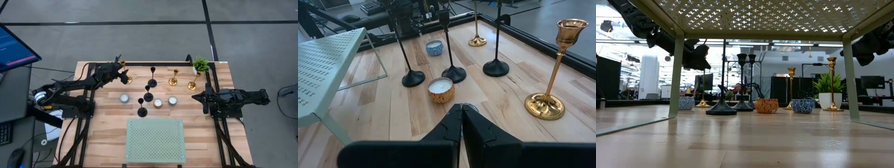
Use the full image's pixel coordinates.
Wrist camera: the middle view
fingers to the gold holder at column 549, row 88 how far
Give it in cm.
about 22.7 centimeters
